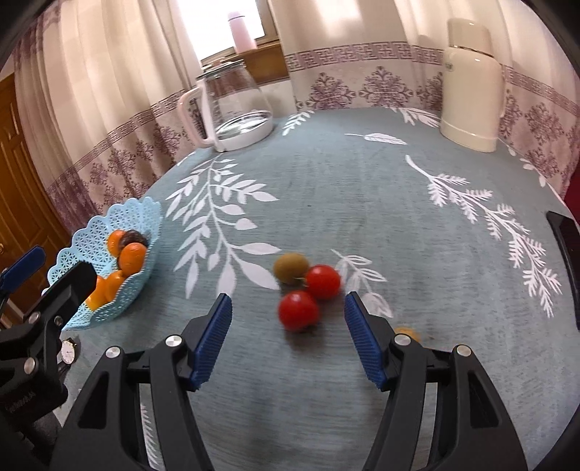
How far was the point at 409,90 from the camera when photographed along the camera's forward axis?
0.42 m

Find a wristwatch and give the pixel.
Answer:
[68,350]

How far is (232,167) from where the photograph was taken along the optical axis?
0.36m

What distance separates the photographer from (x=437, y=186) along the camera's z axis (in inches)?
8.57

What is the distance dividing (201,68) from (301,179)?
57.2 cm

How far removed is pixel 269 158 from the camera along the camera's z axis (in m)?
0.35

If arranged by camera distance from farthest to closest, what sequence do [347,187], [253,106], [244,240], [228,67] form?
[253,106] > [228,67] > [347,187] > [244,240]

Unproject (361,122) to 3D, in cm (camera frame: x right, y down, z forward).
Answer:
(14.8, -23.6, 39.1)

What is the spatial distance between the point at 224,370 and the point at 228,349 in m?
0.02

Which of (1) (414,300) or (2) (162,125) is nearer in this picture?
(1) (414,300)

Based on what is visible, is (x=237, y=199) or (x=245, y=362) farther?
(x=237, y=199)

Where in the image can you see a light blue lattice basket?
[91, 236]

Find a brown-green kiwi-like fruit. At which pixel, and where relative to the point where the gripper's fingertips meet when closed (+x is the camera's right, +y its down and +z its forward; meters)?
(291,267), offset (0.001, -0.015, 0.040)

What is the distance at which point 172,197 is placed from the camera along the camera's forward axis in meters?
0.34

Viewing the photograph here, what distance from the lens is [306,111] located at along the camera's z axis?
512mm

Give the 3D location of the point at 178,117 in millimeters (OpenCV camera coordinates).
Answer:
(-351, -389, 577)

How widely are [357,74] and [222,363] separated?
649mm

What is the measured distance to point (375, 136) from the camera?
0.34 m

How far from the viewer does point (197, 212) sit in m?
0.29

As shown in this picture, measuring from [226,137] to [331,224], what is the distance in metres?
0.35

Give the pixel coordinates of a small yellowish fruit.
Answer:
[408, 332]
